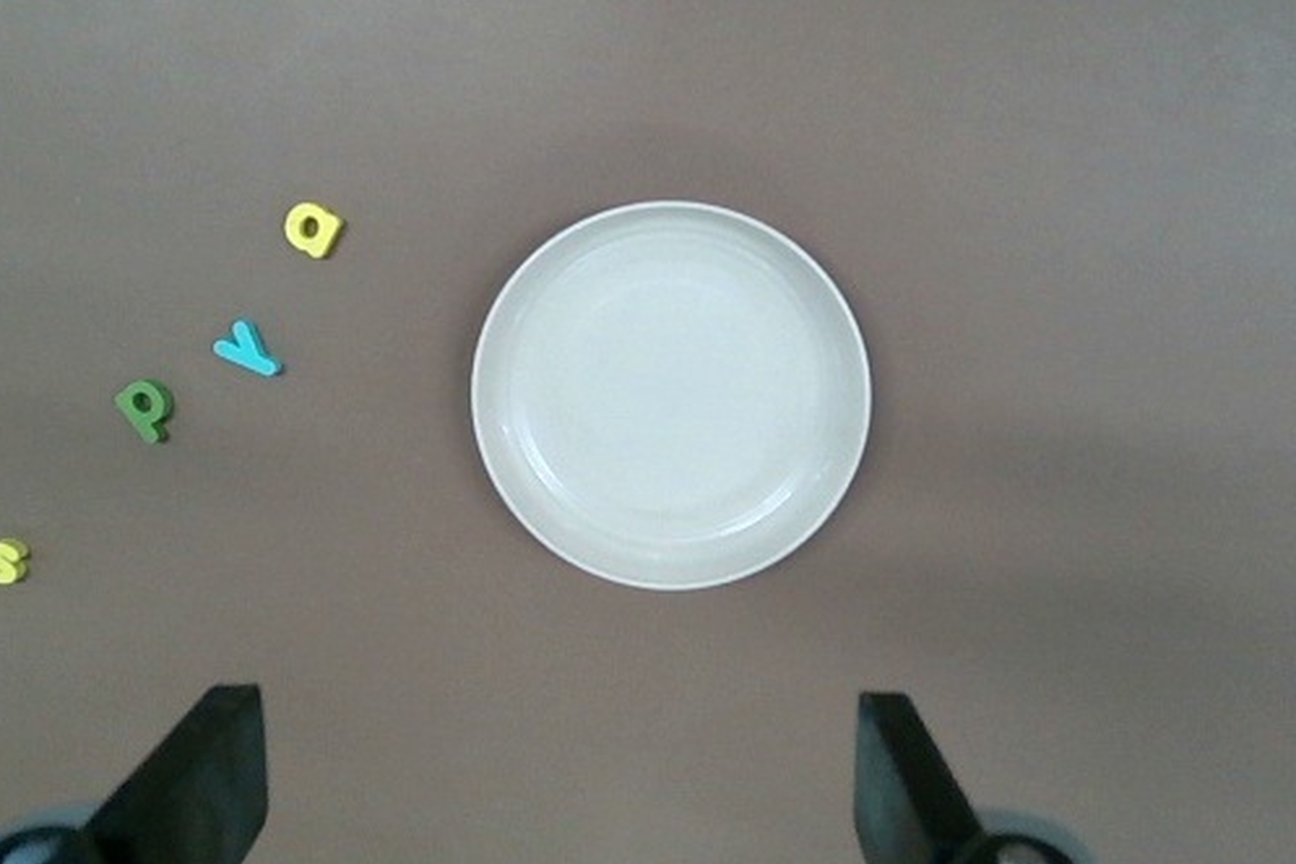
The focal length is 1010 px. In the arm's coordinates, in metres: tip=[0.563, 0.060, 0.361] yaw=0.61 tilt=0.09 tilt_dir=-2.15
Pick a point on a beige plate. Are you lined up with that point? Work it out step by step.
Beige plate: pixel (672, 394)
Going straight down, the gripper lands at: (664, 359)
Error right in the picture ≈ 0.004 m
Error up in the picture ≈ -0.017 m
Picture right, in the arm's axes = (cos(yaw), sin(yaw)) = (cos(0.61), sin(0.61)) = (0.820, 0.573)
Picture up, in the arm's axes = (-sin(yaw), cos(yaw)) = (-0.573, 0.820)
Move = error right × picture right + error up × picture up = 0.004 × (0.820, 0.573) + (-0.017) × (-0.573, 0.820) = (0.013, -0.012) m
Goal = tip + move = (0.563, 0.060) + (0.013, -0.012) = (0.576, 0.048) m
Distance to move = √(0.013² + (-0.012)²) = 0.018 m
Lined up (within 0.02 m)? 0.018 < 0.02, so yes
